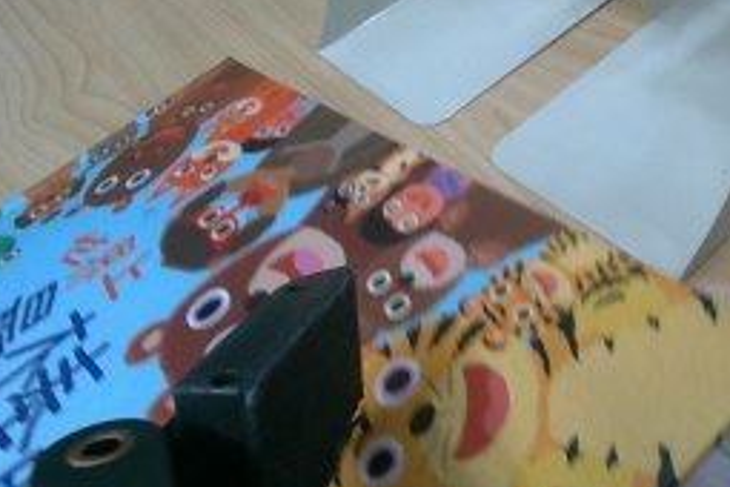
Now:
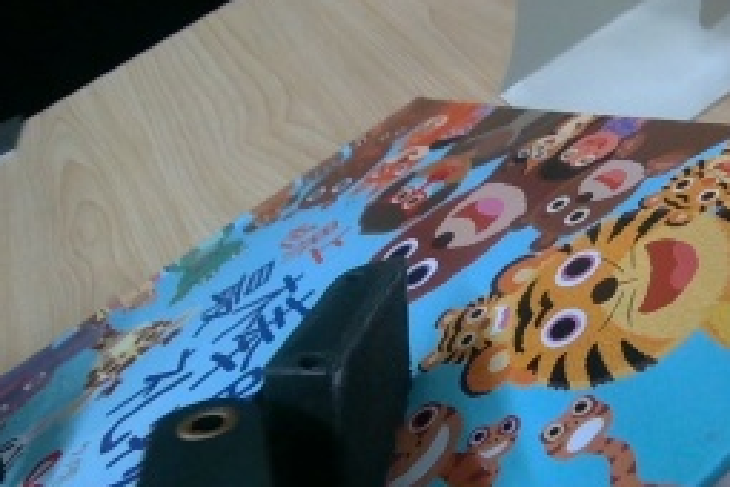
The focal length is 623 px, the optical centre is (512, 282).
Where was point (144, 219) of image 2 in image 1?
out of view
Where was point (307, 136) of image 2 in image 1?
[104, 107]
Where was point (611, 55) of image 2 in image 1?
[437, 5]
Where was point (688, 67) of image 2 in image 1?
[516, 13]
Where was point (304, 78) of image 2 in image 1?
[106, 45]
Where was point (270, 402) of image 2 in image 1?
on the gripper
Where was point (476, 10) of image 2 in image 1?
out of view
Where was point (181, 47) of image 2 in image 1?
out of view
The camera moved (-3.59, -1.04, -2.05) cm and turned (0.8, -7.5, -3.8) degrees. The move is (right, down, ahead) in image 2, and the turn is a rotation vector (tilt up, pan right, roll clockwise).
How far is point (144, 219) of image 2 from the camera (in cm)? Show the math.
In image 1: out of view, so can't triangulate
Estimated depth ≈ 32.7 cm
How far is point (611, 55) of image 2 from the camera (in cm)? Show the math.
In image 1: (437, 5)
Lens distortion: small
With the camera's turn undone = (437, 5) rotated by (-0.8, 7.5, 3.8) degrees = (537, 15)
Parallax in x = 537 − 611 = -74 px
Pixels from centre = 537 − 512 = 25 px
Depth = (focal length × move right − pixels from centre × move ahead) / parallax = (623 × (-3.59) − 25 × (-2.05)) / (-74) = (-2236.57 − (-51.25)) / (-74) = -2185.32 / (-74) = 29.5 cm
